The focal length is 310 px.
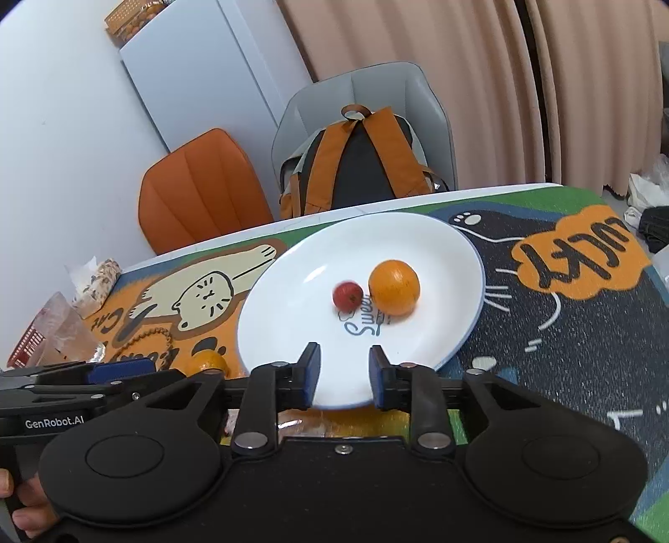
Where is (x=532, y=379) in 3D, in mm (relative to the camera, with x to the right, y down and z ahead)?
(128, 71, 176)

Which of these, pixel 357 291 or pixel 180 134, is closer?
pixel 357 291

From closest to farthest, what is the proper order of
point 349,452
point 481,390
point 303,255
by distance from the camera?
point 349,452 < point 481,390 < point 303,255

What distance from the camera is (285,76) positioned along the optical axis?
955 millimetres

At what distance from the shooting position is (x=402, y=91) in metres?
0.622

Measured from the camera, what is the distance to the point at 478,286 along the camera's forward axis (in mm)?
204

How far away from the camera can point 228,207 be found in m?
1.043

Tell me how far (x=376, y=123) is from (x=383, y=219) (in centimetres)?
41.7

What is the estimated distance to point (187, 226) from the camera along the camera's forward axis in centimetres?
105.2

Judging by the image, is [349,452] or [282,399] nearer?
[349,452]

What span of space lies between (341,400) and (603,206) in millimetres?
348

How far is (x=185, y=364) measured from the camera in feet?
1.013

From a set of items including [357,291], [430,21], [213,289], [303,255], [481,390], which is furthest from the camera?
[430,21]

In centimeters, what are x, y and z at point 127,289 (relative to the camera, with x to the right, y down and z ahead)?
(-46.3, 3.0, 55.2)

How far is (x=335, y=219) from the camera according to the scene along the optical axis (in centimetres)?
43.0

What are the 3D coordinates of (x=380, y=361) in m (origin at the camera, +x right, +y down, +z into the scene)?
(0.014, 0.032, 0.112)

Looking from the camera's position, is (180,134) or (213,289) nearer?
(213,289)

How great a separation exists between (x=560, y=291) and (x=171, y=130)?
1.301 m

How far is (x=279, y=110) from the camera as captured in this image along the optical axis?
3.036 ft

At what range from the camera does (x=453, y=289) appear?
234 mm

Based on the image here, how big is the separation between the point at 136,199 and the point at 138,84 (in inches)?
19.12

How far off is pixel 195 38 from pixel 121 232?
73.0 centimetres

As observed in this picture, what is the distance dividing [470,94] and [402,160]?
35.57 inches
